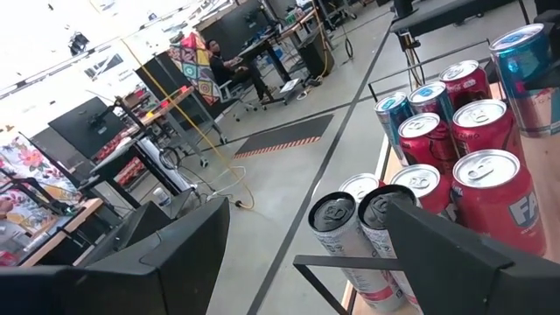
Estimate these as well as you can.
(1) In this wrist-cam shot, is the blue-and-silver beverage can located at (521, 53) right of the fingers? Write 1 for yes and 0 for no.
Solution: 1
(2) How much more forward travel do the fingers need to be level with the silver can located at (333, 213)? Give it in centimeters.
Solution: Approximately 16.0 cm.
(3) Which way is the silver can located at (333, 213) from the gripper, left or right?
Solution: Right, no doubt.
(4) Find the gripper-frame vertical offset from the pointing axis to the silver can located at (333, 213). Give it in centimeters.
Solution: Go 9.7 cm down.
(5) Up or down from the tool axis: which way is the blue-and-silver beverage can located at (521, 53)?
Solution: You'd move up.
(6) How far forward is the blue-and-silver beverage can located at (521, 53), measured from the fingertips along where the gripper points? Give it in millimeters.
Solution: 249 mm forward.
